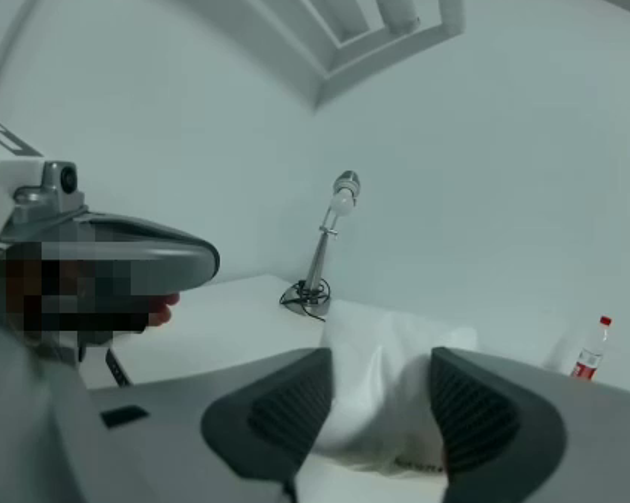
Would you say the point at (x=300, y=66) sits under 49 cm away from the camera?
No.
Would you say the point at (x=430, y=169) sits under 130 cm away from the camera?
Yes.
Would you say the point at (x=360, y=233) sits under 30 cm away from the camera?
No.
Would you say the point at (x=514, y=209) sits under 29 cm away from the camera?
No.
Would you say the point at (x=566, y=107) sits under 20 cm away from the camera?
No.
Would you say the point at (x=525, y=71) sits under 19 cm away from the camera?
No.
